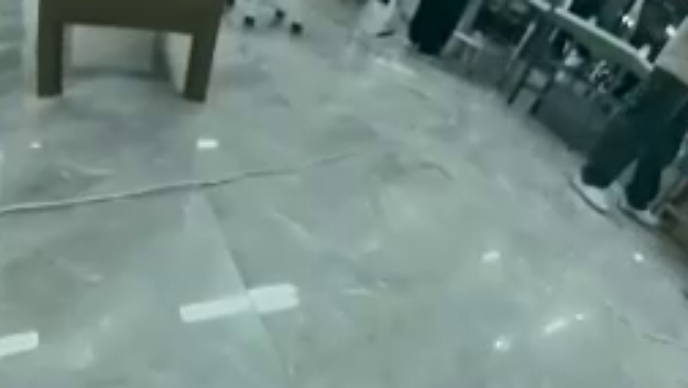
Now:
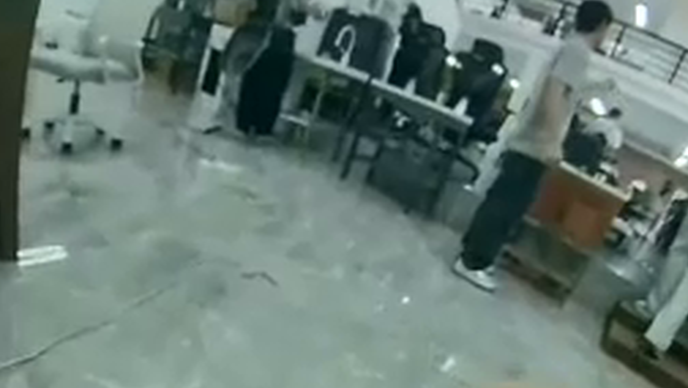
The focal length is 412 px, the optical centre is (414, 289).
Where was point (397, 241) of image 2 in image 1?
[561, 173]
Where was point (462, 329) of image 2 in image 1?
[623, 270]
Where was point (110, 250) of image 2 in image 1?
[293, 112]
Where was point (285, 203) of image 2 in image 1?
[456, 112]
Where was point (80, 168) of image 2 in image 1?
[261, 41]
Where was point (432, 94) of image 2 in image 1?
[615, 31]
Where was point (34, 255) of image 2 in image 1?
[219, 100]
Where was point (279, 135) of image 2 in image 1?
[447, 54]
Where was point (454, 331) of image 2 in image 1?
[616, 269]
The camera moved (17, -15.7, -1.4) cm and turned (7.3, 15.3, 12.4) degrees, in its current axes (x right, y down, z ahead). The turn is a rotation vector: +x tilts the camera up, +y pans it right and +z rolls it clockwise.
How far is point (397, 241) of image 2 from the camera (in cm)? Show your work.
Same point in image 1: (561, 173)
Lens distortion: too large to triangulate
Depth by eye ~ 223.2 cm
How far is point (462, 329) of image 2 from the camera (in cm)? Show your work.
Same point in image 1: (623, 270)
Lens distortion: too large to triangulate
Depth by eye ~ 164.4 cm
